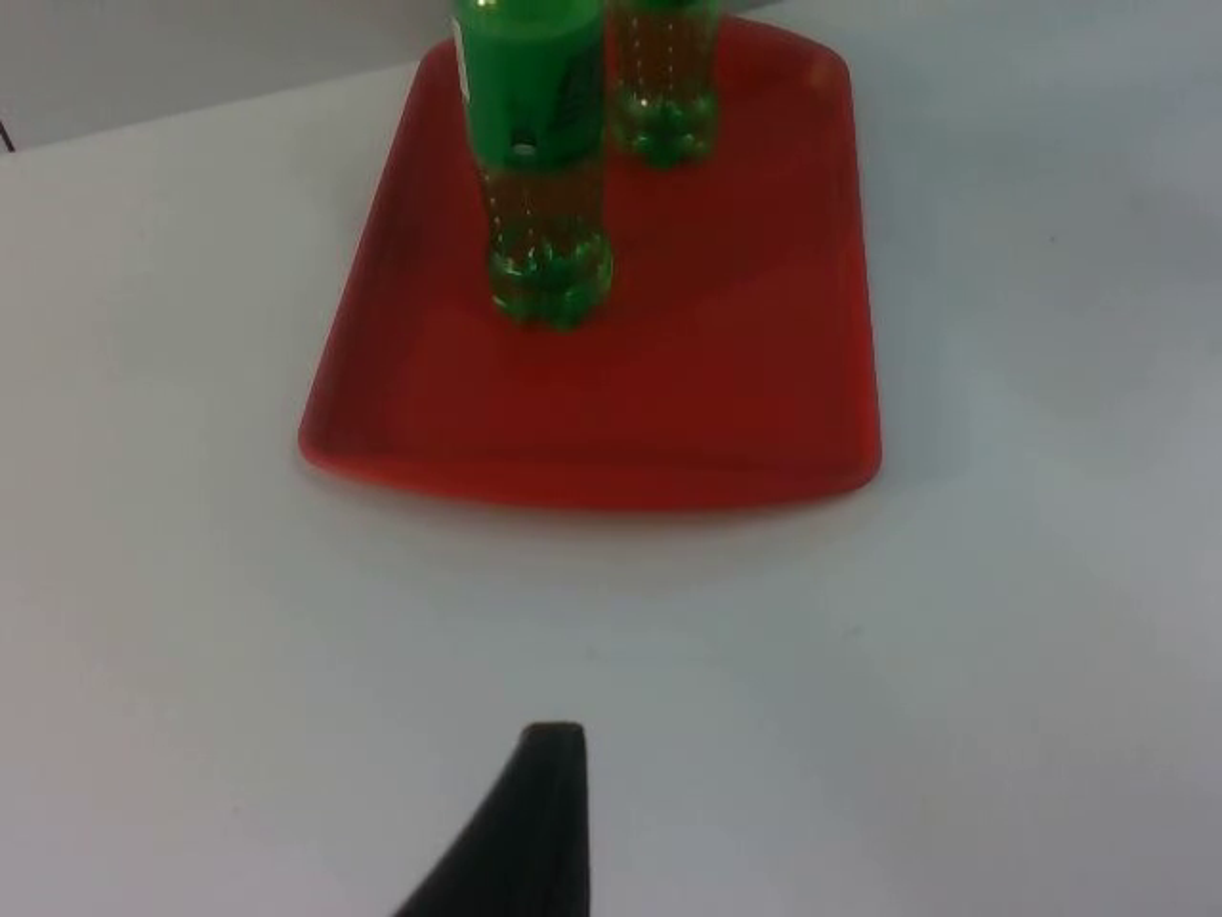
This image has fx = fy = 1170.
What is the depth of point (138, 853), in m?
0.41
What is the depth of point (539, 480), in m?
0.48
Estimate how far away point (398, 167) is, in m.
0.64
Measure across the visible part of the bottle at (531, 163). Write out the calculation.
Physical size ~ 5.4 cm
Opposite edges: (477, 165), (601, 161)
Apparent size = sqrt((601 - 477)**2 + (165 - 161)**2) = 124 px
